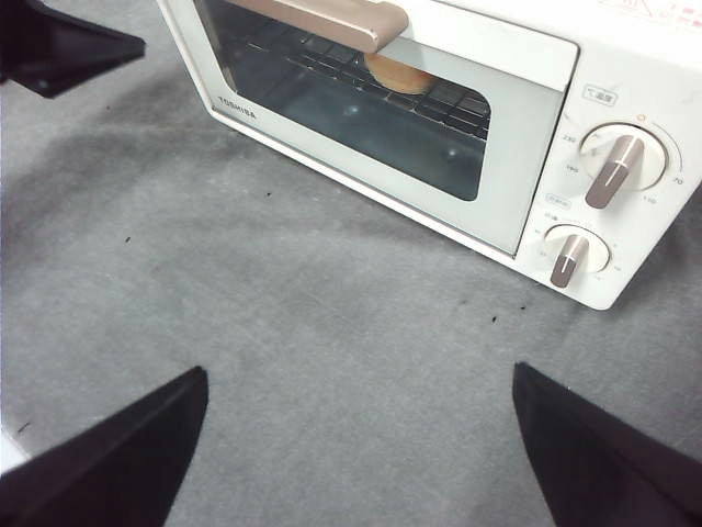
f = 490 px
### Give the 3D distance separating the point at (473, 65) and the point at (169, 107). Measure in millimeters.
Close to 371 millimeters.

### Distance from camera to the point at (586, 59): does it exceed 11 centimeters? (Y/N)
Y.

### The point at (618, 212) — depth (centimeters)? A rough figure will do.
Close to 25 centimeters.

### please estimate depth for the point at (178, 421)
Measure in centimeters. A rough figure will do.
10 centimeters from the camera.

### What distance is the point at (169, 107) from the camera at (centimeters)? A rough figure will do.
Maybe 51 centimeters.

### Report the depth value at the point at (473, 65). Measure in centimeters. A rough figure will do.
24 centimeters from the camera.

